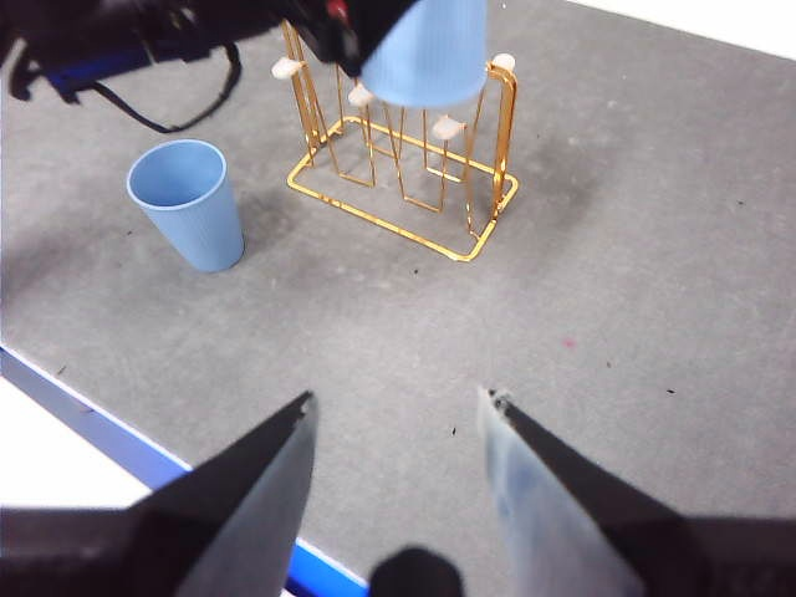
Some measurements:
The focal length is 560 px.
[request] With the gripper opened to 20 cm, will the standing cup near 189,207 fit between the fingers? Return a boolean.
[reply] True
[request] What's the camera depth reading for the held cup near 425,49 in cm? Reply in plain English.
[reply] The held cup near 425,49 sits about 29.7 cm away.
[request] Can you see whether the standing cup near 189,207 or the rack is farther from the camera? Reply in plain English.
[reply] Probably the rack.
